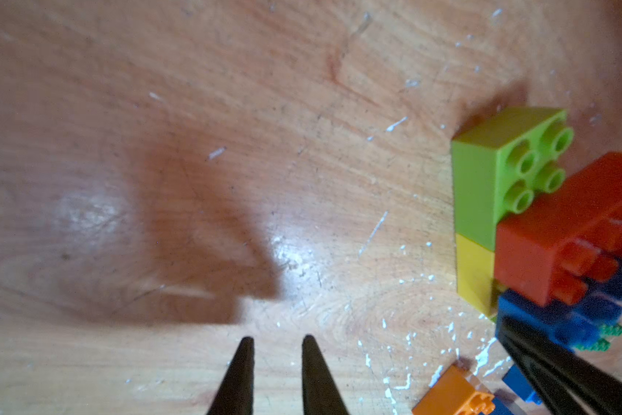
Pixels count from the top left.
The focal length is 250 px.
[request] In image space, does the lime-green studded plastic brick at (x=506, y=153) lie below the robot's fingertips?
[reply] no
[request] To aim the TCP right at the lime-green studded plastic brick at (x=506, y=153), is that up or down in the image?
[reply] up
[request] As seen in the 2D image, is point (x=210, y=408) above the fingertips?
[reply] no
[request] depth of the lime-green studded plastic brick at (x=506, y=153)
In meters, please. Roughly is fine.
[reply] 0.09m
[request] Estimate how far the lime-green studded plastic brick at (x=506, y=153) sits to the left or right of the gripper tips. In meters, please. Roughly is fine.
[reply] right by 0.09m
